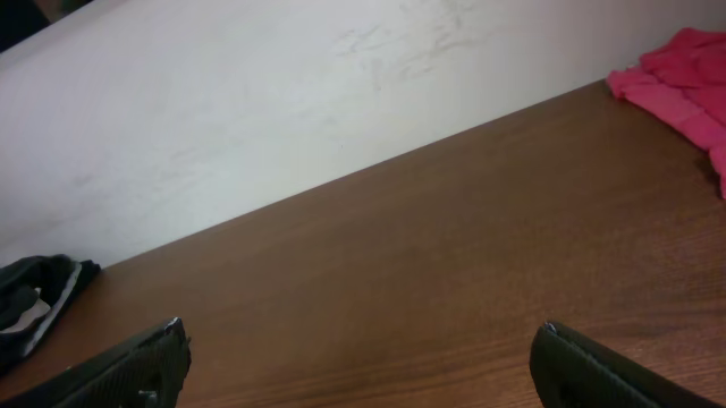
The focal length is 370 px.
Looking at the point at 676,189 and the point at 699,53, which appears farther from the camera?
the point at 699,53

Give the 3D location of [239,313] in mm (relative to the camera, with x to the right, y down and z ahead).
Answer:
(-140, 129, 428)

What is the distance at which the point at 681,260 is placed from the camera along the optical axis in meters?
0.263

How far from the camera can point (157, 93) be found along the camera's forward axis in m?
0.577

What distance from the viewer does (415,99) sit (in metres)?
0.581

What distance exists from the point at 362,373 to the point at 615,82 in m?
0.515

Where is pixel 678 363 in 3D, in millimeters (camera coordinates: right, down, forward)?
(185, 93, 211)

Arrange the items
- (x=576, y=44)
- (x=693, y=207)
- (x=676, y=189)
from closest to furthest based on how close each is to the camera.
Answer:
(x=693, y=207)
(x=676, y=189)
(x=576, y=44)

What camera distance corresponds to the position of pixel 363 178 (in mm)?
605

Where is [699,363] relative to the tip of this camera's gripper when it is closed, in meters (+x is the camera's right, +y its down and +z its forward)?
(0.193, 0.057, 0.113)

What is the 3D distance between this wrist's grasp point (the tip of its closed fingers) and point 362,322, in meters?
0.254

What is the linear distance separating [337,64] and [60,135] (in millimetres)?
482

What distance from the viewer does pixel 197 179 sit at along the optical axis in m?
0.651

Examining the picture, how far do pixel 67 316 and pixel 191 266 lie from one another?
0.249 meters

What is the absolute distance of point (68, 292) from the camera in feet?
2.182

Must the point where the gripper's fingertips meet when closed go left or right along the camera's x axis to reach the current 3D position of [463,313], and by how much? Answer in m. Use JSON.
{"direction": "right", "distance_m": 0.085}

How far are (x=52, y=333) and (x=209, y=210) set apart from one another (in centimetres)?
30.7

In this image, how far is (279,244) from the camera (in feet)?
1.740

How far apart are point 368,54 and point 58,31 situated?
0.456 meters

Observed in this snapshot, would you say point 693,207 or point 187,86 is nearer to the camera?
point 693,207

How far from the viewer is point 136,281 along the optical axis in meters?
0.625

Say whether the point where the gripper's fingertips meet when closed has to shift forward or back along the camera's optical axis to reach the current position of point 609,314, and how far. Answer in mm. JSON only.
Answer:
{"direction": "forward", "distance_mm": 157}

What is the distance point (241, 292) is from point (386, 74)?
37.7cm

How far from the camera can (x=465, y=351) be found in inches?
10.71

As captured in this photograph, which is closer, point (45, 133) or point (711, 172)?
point (711, 172)

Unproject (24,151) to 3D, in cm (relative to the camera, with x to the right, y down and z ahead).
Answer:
(-57.7, -8.8, 62.7)

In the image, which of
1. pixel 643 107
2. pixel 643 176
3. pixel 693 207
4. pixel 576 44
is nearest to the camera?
pixel 693 207
